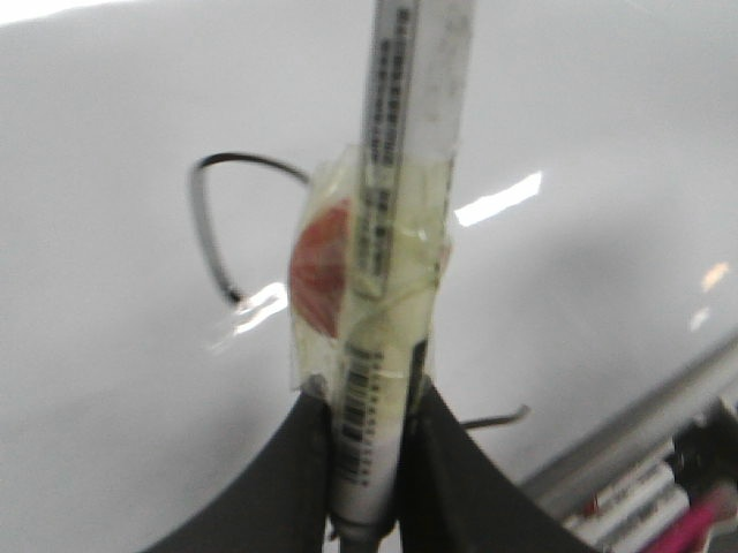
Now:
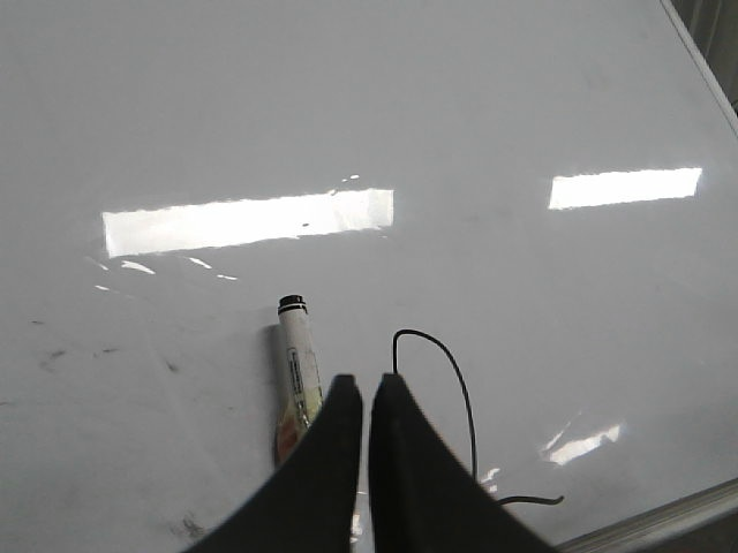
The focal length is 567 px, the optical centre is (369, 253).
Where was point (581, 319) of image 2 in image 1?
[562, 108]
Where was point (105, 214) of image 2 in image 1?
out of view
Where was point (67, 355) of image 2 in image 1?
out of view
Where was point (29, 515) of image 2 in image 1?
out of view
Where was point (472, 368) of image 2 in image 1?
hidden
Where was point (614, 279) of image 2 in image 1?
[617, 31]
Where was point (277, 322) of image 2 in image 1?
out of view
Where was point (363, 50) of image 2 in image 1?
out of view
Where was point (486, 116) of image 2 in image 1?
out of view
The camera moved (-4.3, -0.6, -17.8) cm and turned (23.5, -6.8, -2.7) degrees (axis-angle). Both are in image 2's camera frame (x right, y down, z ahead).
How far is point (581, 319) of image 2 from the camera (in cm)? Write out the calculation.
Same point in image 1: (562, 108)
Lens distortion: small
Corrected for the turn = (562, 108) rotated by (-23.5, 6.8, 2.7) degrees = (639, 355)
Disparity in x = 639 - 581 = 58 px
Pixels from centre = 639 - 369 = 270 px
Depth = (focal length * move right - pixels from centre * move ahead) / disparity = (567 * (-4.3) - 270 * (-17.8)) / 58 = (-2438.1 - (-4806)) / 58 = 2367.9 / 58 = 40.8 cm
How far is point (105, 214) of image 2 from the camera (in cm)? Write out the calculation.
Same point in image 1: out of view, so can't triangulate
Estimated depth ~ 30.6 cm
